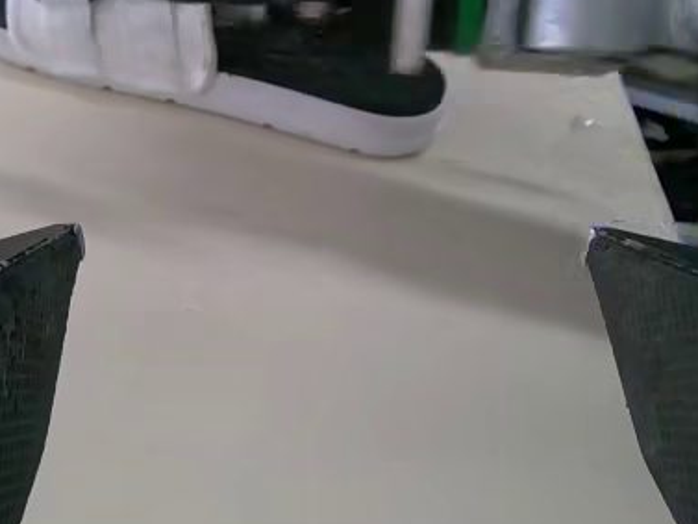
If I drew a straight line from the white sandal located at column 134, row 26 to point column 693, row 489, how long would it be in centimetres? Approx. 30.3 centimetres.
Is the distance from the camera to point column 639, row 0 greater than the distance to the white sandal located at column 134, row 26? No.
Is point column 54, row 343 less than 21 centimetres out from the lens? Yes.
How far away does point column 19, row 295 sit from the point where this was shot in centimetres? Approx. 7.7 centimetres.
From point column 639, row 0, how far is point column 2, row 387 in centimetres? Approx. 25.9 centimetres.
